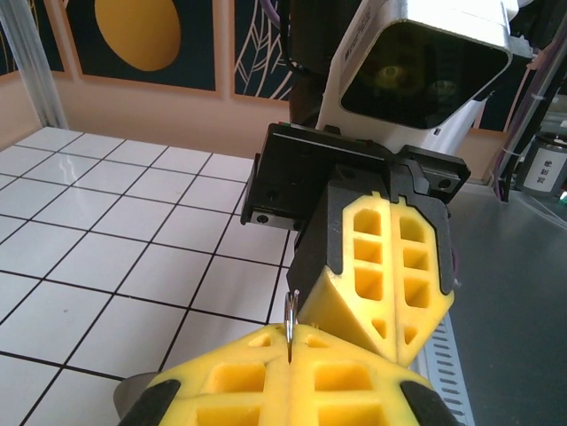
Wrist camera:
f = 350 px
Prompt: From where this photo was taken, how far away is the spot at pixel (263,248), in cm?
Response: 53.4 centimeters

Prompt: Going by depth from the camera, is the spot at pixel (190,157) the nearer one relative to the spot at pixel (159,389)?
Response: no

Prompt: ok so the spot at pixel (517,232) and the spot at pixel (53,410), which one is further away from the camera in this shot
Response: the spot at pixel (517,232)

